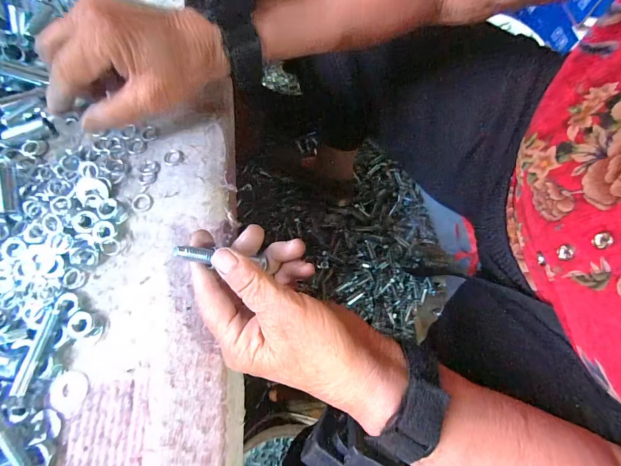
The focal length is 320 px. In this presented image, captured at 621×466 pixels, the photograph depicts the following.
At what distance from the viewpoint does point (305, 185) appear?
0.74 meters

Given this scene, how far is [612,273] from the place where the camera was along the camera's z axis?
8.19 inches

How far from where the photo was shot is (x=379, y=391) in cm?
17.3

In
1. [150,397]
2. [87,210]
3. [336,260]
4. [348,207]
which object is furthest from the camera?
[348,207]

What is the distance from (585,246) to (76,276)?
35.6cm

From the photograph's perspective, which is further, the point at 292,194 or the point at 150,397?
the point at 292,194

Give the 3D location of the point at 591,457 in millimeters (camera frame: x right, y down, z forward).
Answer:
(170, 136, 195)

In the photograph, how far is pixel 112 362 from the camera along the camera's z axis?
0.21 metres

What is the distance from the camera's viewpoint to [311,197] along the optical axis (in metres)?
0.72

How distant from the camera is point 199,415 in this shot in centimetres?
19.5

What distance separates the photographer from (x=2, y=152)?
253 millimetres

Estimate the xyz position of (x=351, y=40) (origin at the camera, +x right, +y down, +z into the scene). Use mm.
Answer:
(33, -157, 263)

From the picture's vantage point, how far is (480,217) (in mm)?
409

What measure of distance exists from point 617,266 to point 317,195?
56.0cm

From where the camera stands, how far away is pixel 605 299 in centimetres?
21.3

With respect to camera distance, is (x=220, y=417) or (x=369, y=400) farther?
(x=220, y=417)

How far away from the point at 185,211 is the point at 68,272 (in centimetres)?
8.8

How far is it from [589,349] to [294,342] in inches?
8.79

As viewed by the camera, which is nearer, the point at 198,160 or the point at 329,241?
the point at 198,160

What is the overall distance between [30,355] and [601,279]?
372 millimetres

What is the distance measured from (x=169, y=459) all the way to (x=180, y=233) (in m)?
0.14

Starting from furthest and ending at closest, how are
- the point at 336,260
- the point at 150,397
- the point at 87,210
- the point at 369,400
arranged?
1. the point at 336,260
2. the point at 87,210
3. the point at 150,397
4. the point at 369,400

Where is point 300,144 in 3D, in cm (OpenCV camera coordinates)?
(-2.4, -21.1, 76.6)
